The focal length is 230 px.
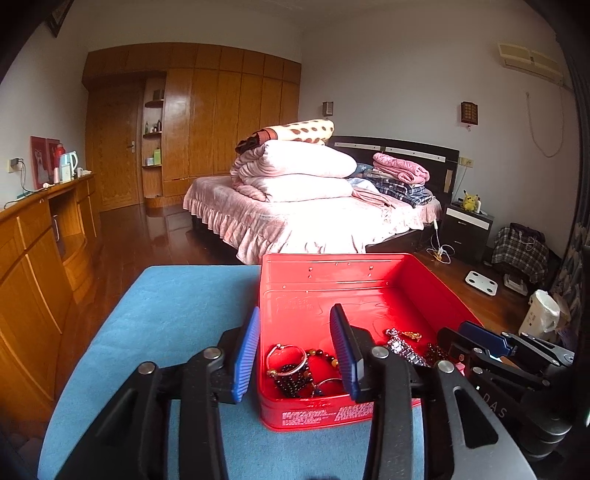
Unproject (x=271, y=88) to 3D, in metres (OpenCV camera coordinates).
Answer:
(-0.383, -2.726, 3.065)

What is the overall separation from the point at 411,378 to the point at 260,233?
0.988 meters

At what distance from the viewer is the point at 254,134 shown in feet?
3.391

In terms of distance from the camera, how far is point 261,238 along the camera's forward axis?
1017 mm

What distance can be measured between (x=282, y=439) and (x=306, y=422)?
33 mm

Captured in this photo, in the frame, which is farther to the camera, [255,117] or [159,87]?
[255,117]

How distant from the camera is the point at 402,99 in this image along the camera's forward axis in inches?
81.18

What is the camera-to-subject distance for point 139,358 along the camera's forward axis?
0.660 feet

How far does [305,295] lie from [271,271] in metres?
0.066

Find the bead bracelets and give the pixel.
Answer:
(295,373)

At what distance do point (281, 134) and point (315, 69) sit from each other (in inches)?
124.44

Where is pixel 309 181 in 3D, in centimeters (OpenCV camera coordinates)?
(7.7, -38.1, 118.3)

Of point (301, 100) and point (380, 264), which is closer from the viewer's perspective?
point (380, 264)

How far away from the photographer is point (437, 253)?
1.758 metres

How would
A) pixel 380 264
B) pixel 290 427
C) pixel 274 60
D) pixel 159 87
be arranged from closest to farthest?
pixel 290 427
pixel 380 264
pixel 159 87
pixel 274 60

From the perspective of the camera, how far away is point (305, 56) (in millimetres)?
2990

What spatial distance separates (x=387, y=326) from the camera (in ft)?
0.953

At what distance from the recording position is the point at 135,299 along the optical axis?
29.5cm
